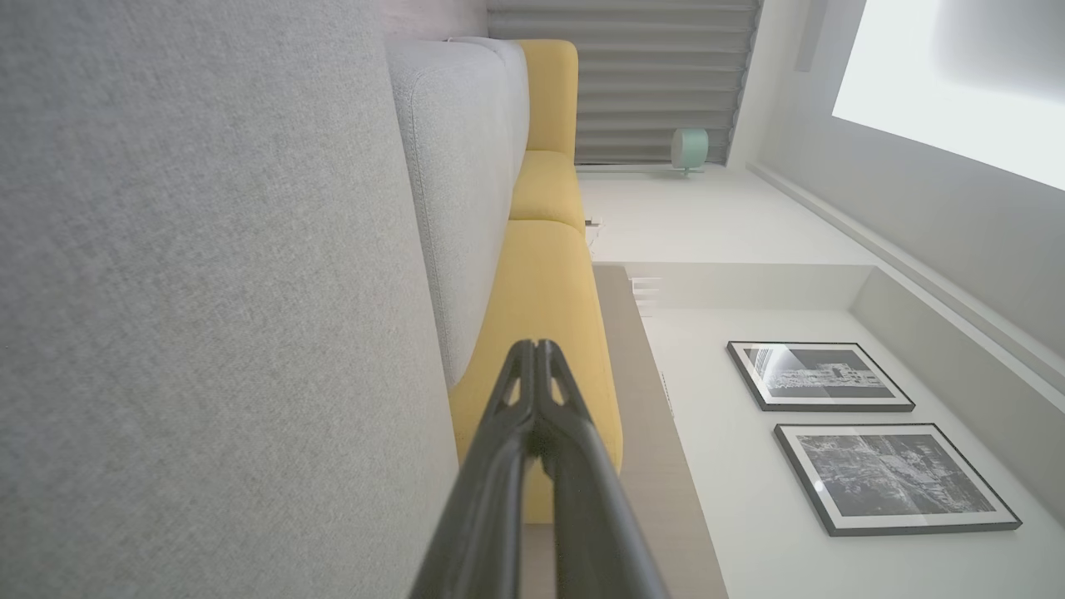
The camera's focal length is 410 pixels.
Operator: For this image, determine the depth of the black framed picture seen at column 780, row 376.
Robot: Maybe 1705 millimeters.
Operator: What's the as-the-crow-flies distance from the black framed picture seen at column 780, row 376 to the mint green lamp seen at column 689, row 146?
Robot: Somewhere around 2063 millimeters.
